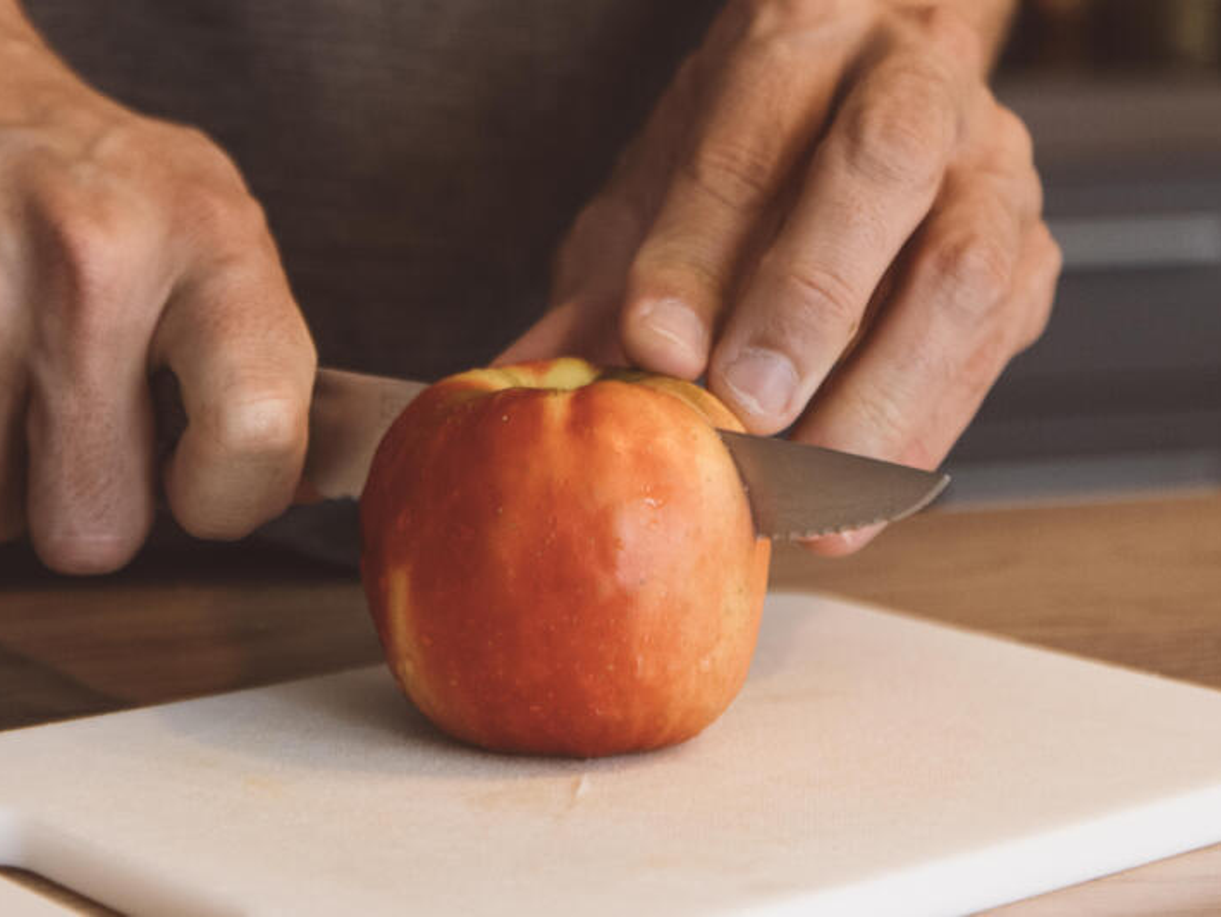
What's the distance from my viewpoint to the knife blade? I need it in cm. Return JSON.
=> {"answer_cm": 72.7}
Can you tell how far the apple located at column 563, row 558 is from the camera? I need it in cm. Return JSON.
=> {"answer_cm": 70.4}
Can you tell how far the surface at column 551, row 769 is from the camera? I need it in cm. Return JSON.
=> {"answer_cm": 70.7}
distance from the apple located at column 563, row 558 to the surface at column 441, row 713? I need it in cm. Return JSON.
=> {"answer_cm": 4.0}
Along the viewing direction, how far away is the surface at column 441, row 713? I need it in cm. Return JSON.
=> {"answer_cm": 71.8}
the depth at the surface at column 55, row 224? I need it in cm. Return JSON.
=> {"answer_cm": 75.9}
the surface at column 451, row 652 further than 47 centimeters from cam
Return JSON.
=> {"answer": true}
